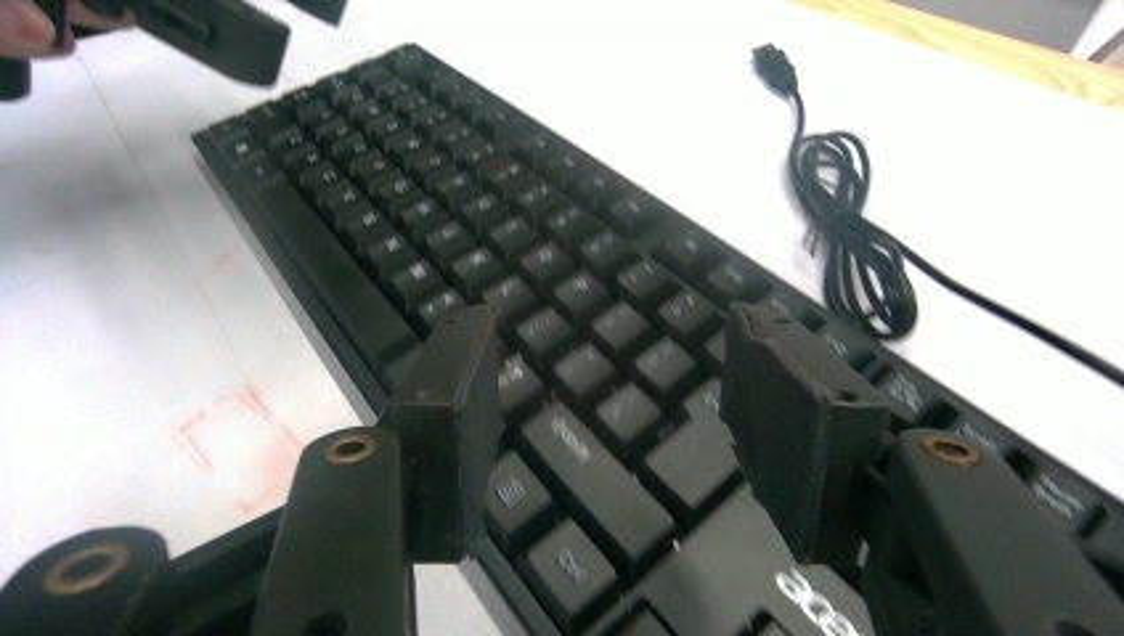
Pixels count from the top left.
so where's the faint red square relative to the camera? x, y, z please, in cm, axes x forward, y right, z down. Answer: 18.2, -10.1, 4.0
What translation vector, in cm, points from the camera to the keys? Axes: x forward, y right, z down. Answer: 15.5, 1.5, 3.0
